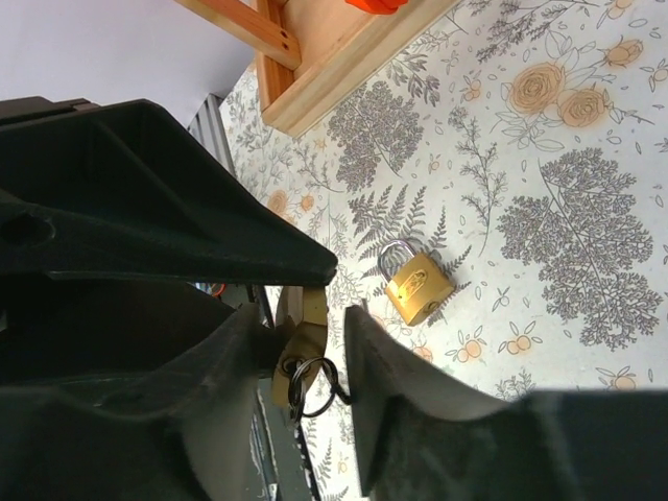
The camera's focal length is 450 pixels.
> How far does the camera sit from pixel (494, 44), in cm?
37.7
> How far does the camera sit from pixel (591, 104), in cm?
31.4
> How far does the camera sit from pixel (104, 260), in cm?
10.1
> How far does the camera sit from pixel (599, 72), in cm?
31.4
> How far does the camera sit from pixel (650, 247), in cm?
27.4
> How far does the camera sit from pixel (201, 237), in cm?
12.0
